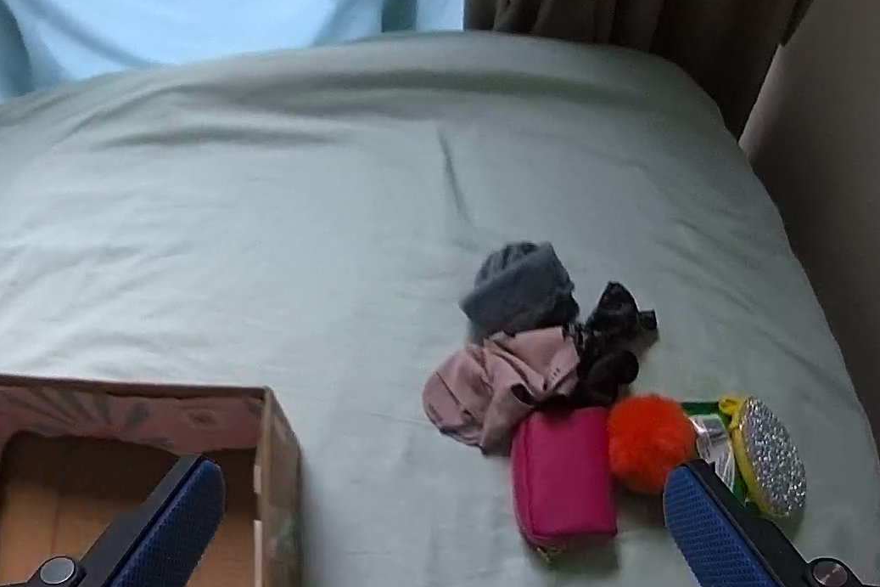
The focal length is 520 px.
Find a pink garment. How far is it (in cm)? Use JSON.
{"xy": [490, 384], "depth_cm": 35.2}
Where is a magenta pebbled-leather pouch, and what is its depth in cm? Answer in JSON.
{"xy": [561, 460], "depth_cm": 31.6}
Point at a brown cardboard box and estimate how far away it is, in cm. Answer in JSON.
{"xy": [32, 465], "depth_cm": 32.0}
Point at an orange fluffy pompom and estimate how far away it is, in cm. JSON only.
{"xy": [650, 434], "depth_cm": 30.7}
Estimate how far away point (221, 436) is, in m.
0.318
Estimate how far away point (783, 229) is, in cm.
49.7
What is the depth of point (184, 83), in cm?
54.7
